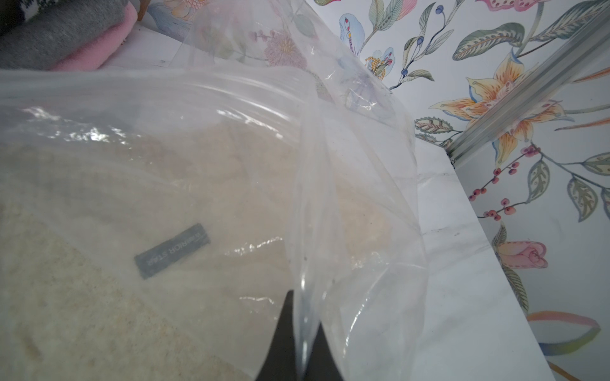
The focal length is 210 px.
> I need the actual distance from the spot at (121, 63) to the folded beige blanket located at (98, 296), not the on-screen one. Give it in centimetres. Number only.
31.3
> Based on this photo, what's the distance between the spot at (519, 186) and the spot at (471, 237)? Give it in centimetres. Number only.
17.1
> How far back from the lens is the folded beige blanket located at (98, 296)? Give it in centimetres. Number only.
14.2
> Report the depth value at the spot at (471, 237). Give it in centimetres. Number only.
35.0
